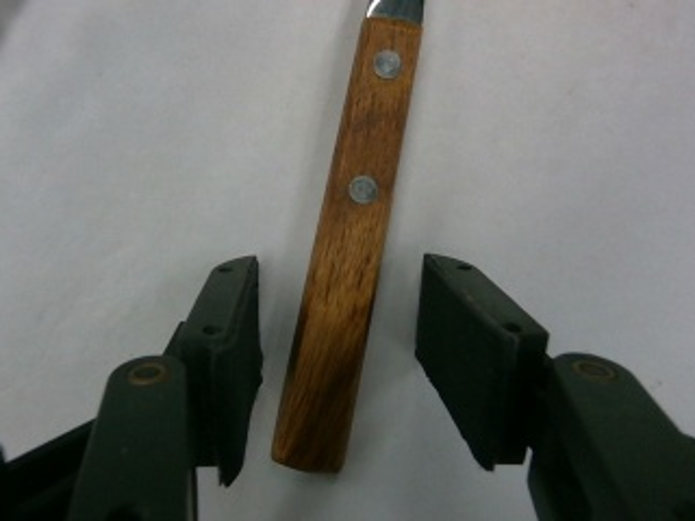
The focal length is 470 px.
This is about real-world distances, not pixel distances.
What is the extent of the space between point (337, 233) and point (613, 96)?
75 millimetres

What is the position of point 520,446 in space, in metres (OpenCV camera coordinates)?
(0.024, 0.026, 0.068)

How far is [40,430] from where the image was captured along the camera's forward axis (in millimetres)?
101

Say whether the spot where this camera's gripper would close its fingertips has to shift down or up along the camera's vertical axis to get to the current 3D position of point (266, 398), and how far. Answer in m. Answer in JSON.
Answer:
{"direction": "down", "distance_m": 0.024}

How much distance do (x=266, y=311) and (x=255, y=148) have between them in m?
0.038

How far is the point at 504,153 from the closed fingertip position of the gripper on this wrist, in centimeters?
5.0

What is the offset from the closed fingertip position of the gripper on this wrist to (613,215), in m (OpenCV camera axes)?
(0.064, -0.018, 0.003)

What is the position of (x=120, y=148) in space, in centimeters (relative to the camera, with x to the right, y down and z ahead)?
(-5.3, -2.6, 10.6)

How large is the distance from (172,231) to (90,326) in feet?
0.096

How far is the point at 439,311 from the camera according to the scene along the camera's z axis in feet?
0.274

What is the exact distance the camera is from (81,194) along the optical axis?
104 millimetres

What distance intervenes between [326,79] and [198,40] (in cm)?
3.2

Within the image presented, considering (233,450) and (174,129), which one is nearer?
(233,450)

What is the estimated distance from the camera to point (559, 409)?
0.193 ft

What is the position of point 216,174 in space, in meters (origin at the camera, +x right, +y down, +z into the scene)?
(-0.031, -0.020, 0.108)

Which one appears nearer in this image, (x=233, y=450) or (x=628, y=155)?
(x=233, y=450)

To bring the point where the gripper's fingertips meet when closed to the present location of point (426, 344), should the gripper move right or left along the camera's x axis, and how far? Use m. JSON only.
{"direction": "right", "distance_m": 0.018}

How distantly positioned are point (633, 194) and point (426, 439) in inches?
2.96

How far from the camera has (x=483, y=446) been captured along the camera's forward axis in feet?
0.228

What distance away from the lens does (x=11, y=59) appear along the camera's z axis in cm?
10.4

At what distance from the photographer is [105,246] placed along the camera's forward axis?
104 mm

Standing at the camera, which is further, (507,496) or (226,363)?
(507,496)

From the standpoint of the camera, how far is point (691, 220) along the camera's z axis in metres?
0.119

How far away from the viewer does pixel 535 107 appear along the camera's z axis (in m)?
0.116
